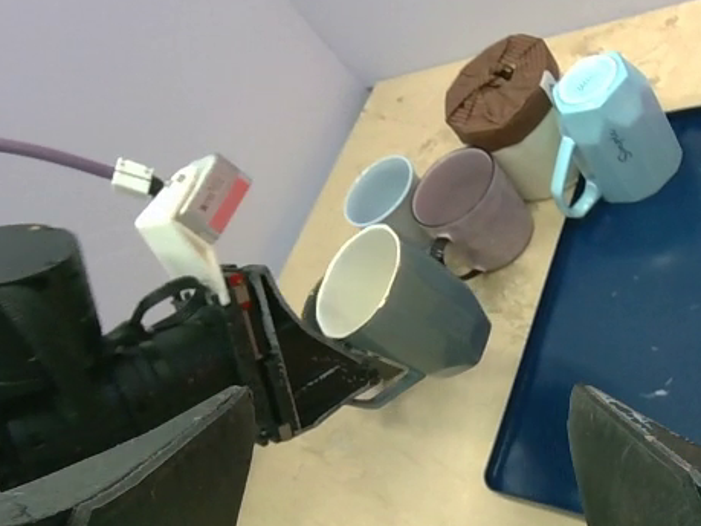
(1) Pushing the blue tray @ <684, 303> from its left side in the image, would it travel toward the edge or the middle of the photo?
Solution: The edge
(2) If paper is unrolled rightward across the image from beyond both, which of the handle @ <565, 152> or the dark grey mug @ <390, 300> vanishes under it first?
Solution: The dark grey mug
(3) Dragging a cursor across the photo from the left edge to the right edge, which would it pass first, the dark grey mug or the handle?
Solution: The dark grey mug
